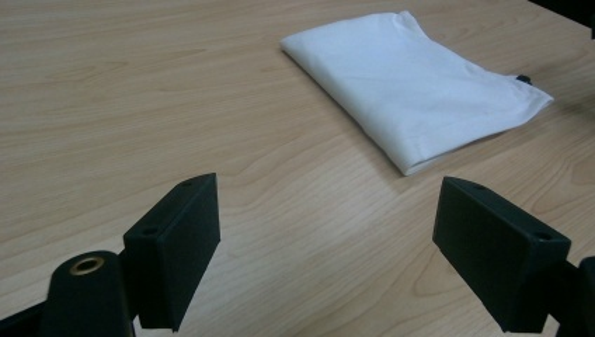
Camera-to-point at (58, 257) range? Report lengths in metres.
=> 0.153 meters
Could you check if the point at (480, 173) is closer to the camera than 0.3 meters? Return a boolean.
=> True
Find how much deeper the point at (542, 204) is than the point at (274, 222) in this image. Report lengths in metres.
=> 0.033 meters
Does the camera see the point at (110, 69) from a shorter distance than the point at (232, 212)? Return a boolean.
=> False
